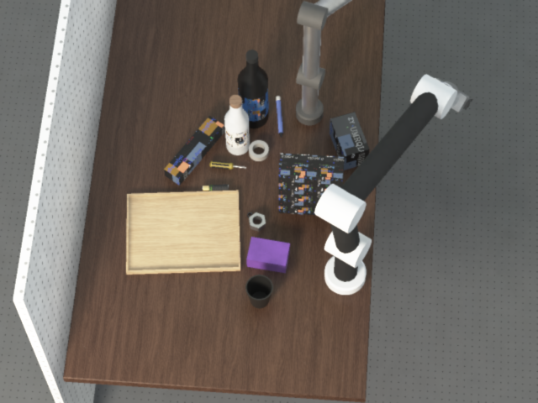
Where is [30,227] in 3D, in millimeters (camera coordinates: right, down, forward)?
(-510, 57, 3251)

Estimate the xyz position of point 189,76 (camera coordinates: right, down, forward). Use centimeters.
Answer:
(-20.9, -32.9, 400.2)

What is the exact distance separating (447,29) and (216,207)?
1337 millimetres

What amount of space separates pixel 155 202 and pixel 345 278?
0.529 metres

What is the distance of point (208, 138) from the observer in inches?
152.54

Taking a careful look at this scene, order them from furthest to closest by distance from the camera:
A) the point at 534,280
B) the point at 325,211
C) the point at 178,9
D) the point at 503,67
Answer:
1. the point at 503,67
2. the point at 534,280
3. the point at 178,9
4. the point at 325,211

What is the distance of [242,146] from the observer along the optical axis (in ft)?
12.670

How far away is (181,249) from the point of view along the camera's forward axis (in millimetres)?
3778

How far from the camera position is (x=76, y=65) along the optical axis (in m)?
3.652

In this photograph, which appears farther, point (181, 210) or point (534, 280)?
point (534, 280)

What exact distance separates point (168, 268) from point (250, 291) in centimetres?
21.9

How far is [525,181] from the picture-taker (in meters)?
4.580

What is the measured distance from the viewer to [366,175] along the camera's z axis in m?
3.340

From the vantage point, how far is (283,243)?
12.267ft

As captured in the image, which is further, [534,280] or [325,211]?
[534,280]

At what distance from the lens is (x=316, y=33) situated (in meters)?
3.563

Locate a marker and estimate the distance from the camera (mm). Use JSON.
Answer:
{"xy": [279, 116], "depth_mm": 3935}

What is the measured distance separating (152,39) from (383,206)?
933 millimetres
